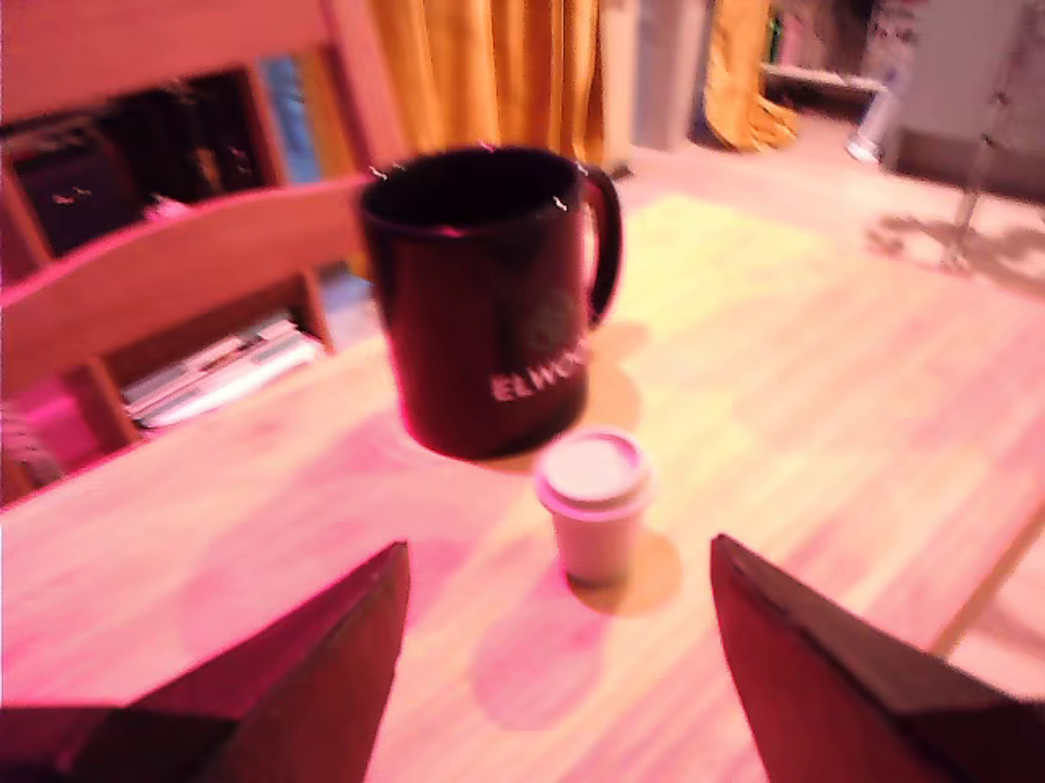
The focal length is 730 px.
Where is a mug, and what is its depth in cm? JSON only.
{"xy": [487, 302], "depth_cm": 24.5}
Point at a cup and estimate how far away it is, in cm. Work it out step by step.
Pixel: (593, 473)
Edges: (593, 429), (593, 583)
Size in pixels = 583 − 429 = 154 px
Physical size ≈ 4.8 cm
Depth = focal length × physical size ÷ size in pixels = 730 × 4.8 ÷ 154 = 22.8 cm
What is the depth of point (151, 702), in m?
0.077
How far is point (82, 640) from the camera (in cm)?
23.4
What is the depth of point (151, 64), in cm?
42.5
